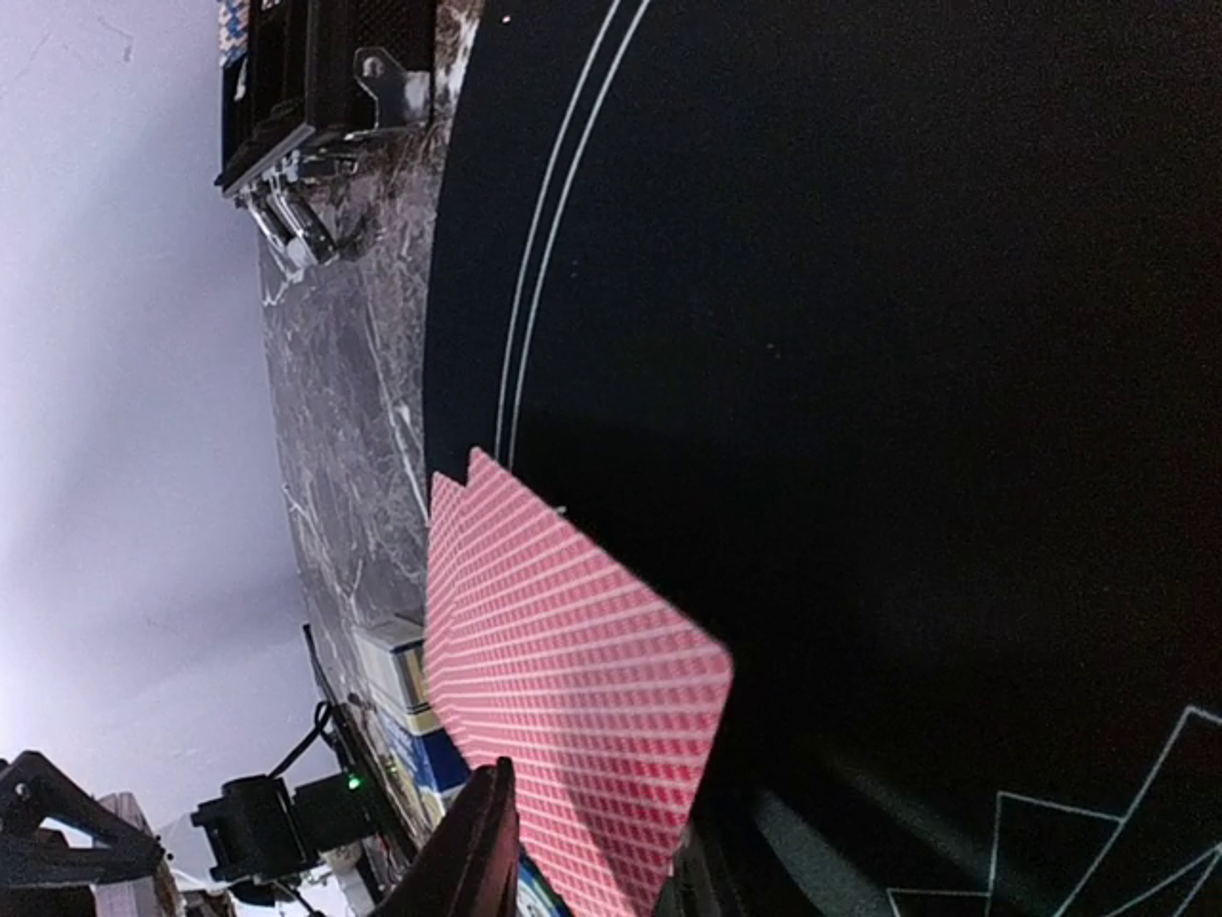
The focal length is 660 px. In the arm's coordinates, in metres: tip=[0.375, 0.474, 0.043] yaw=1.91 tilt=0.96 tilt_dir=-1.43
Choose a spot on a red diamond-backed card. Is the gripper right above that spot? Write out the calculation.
Red diamond-backed card: pixel (562, 667)
Spot straight below the gripper: (595, 791)
Error right in the picture ~ -0.016 m
Error up in the picture ~ 0.014 m
Picture right, in the arm's axes = (cos(yaw), sin(yaw)) = (cos(1.91), sin(1.91)) = (-0.333, 0.943)
Picture up, in the arm's axes = (-sin(yaw), cos(yaw)) = (-0.943, -0.333)
Move = error right * picture right + error up * picture up = -0.016 * (-0.333, 0.943) + 0.014 * (-0.943, -0.333) = (-0.008, -0.020) m
Target = tip + move = (0.375, 0.474) + (-0.008, -0.020) = (0.367, 0.454) m
Length of the move = sqrt((-0.008)**2 + (-0.020)**2) = 0.022 m
Lined up (within 0.02 m)? 0.022 >= 0.02, so no
